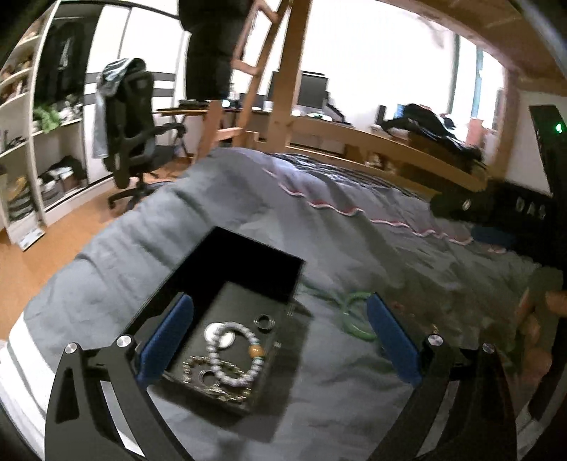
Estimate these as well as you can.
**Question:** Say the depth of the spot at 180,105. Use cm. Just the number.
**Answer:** 157.3

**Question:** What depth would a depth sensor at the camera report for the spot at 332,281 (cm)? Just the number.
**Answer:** 30.8

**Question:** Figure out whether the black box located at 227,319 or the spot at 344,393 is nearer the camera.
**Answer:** spot at 344,393

